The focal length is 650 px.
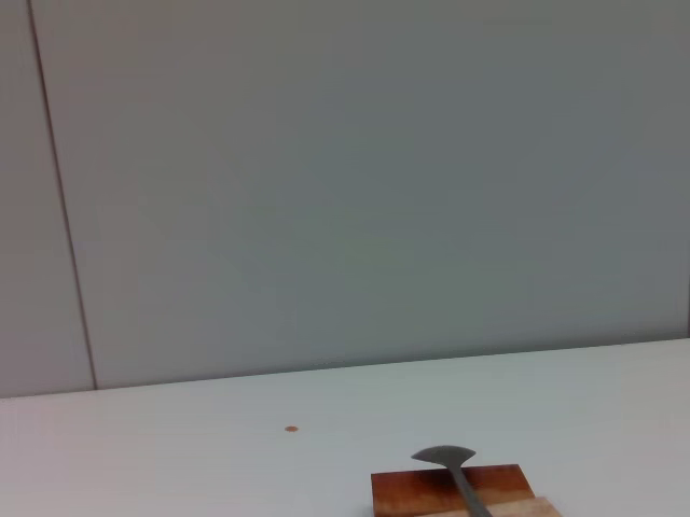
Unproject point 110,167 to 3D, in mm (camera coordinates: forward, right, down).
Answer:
(408, -140, -58)

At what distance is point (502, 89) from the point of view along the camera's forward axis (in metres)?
0.405

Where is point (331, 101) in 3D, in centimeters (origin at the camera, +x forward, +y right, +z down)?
(40.3, -0.4, -9.8)

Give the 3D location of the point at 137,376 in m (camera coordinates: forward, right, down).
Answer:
(0.444, -0.135, 0.078)

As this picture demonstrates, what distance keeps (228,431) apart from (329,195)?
15.6 centimetres

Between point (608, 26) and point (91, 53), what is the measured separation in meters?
0.308

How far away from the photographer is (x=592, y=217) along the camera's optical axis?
0.427 metres

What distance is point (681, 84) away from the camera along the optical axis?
0.408 metres

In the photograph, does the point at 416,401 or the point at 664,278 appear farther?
the point at 664,278

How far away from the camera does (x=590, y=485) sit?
0.927ft

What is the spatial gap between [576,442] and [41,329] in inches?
13.05

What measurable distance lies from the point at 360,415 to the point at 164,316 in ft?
0.497

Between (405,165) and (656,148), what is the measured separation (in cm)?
15.8

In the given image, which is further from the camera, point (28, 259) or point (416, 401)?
point (28, 259)

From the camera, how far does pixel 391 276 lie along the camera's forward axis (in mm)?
432

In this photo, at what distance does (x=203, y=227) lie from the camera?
0.420 m

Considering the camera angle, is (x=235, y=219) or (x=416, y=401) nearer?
(x=416, y=401)

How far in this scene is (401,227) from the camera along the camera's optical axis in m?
0.424

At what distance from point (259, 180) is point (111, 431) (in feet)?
0.565

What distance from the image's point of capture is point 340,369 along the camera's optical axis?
442 mm

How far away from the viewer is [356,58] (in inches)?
15.63
